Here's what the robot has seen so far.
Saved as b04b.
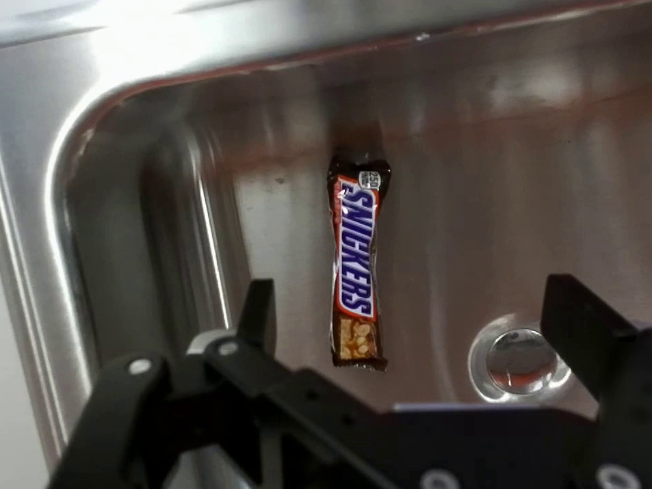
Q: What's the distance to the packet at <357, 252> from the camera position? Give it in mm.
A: 299mm
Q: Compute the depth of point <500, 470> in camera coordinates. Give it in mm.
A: 83mm
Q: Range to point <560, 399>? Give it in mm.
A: 321mm
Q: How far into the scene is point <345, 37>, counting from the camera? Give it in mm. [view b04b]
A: 193mm
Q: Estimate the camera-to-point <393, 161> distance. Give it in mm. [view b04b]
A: 307mm
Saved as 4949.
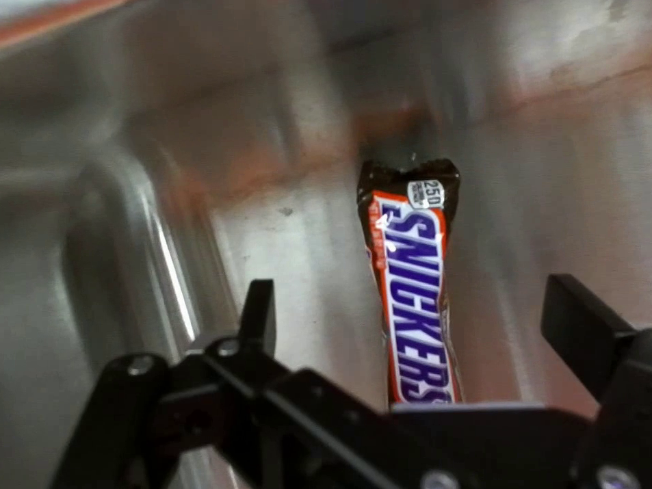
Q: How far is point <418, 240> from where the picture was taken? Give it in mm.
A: 173mm
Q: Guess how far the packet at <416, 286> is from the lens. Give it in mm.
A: 172mm
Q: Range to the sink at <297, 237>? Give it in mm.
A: 208mm
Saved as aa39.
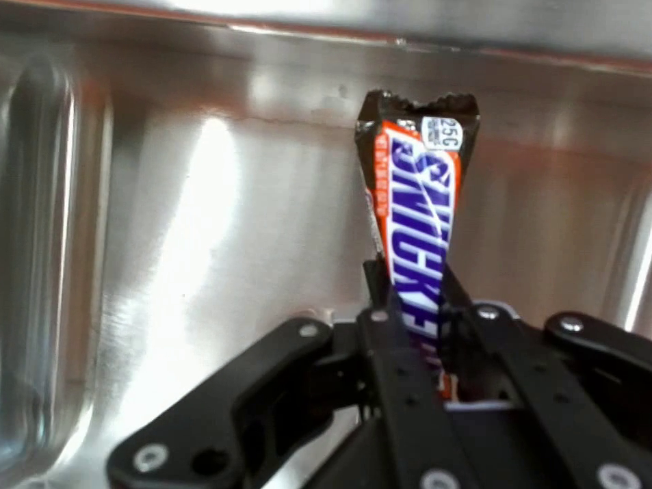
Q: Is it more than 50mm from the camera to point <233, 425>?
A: yes
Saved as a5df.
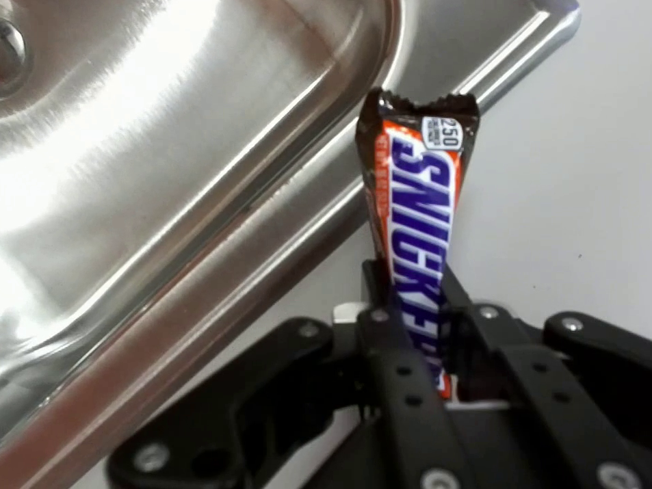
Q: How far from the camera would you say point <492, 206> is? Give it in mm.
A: 208mm
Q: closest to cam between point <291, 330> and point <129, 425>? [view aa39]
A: point <291, 330>
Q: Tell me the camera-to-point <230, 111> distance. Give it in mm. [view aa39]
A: 326mm
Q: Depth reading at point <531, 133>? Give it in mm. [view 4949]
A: 193mm
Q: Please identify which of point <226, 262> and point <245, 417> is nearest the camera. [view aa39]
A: point <245, 417>
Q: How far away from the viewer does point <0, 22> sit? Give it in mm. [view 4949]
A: 99mm
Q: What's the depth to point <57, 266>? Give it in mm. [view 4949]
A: 163mm
